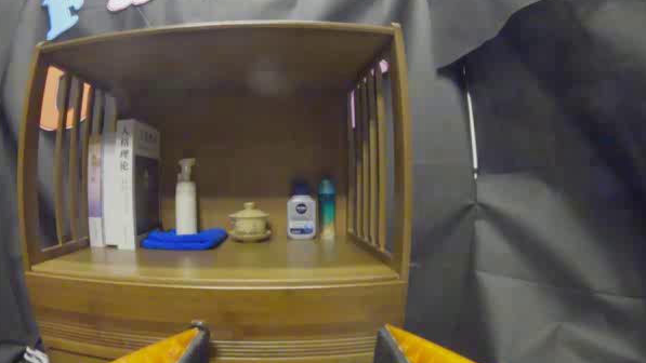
1. Estimate depth: the folded blue cloth at <184, 242>.
approx. 59.5 centimeters
2. What is the depth value of the small lidded pot at <249, 223>?
approx. 68.4 centimeters
3. From the camera's viewpoint, is the surface at <291, 34> closer in than the surface at <452, 214>?
yes
4. Which is farther from the spot the photo was taken from, the wooden cabinet at <218, 290> or the surface at <124, 247>?
the surface at <124, 247>
5. Which one is less deep in the scene, the surface at <130, 310> or the surface at <143, 98>?
the surface at <130, 310>
6. How far is the surface at <526, 247> from me, looking through this camera?
approx. 81.4 centimeters
7. Estimate the camera's range to the surface at <536, 333>.
approx. 68.4 centimeters
